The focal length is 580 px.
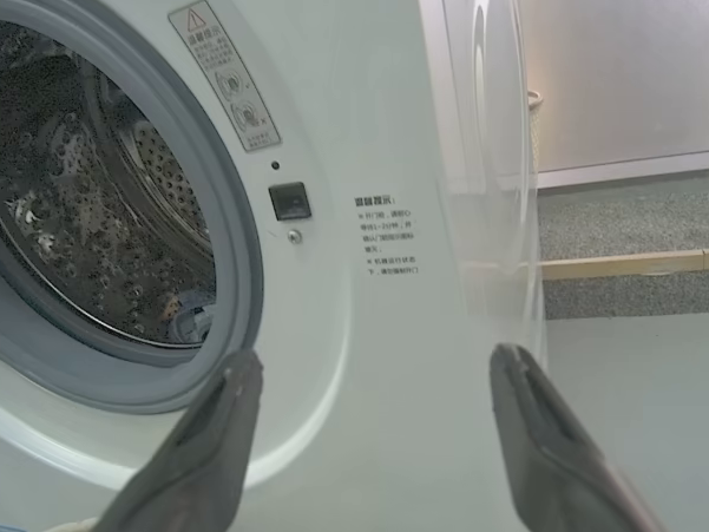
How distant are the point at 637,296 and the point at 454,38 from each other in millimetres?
833

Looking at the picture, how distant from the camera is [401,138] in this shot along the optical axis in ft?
0.966

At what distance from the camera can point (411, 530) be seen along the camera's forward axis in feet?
1.422

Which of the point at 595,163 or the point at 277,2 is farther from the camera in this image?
the point at 595,163

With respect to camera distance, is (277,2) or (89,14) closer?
(277,2)

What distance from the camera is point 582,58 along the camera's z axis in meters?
1.226

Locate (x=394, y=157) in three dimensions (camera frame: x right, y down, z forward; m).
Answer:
(0.020, -0.056, 0.300)

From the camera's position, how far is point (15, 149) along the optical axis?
57.8 centimetres

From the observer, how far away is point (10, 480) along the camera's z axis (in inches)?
23.75

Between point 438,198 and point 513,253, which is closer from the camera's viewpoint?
point 438,198

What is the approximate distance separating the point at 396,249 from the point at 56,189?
17.75 inches

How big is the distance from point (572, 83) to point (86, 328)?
1.101 metres

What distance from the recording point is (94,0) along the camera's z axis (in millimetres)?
336

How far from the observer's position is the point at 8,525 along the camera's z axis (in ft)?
2.158

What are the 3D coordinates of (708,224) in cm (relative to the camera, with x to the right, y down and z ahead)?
(63.5, -7.5, 101.4)

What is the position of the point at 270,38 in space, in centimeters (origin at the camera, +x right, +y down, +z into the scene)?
(-4.2, -11.4, 29.3)

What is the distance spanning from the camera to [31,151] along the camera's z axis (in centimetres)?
59.8

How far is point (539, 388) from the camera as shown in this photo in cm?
9.0

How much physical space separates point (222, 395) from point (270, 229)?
281 mm

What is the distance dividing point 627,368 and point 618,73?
0.669m

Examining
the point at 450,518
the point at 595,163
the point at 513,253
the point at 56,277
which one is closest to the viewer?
the point at 450,518

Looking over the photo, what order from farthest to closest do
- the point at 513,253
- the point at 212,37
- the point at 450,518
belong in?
the point at 513,253, the point at 450,518, the point at 212,37

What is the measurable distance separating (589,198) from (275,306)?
101.9cm
